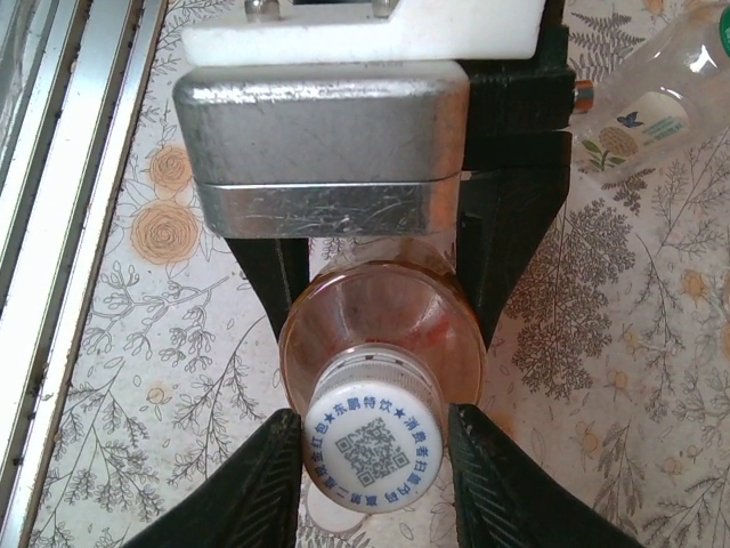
1. Looking at this frame, how far are the fingertips from the white cap at [375, 438] (mm)? Format: JSON
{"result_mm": 6}
